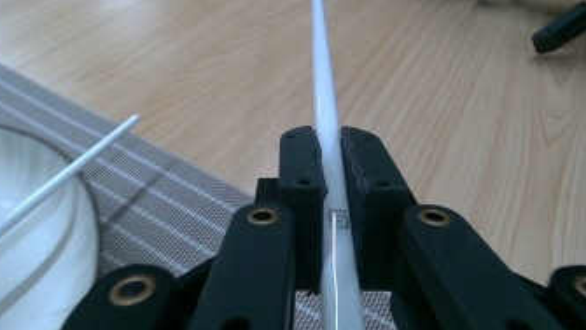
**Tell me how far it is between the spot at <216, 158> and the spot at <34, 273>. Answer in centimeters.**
10.0 centimeters

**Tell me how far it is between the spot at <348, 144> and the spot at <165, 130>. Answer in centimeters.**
15.5 centimeters

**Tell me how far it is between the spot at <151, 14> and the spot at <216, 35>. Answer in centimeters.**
6.3 centimeters

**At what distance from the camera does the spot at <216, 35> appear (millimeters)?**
299 millimeters

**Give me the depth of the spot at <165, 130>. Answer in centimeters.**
23.1 centimeters

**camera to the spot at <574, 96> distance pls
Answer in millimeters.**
268 millimeters

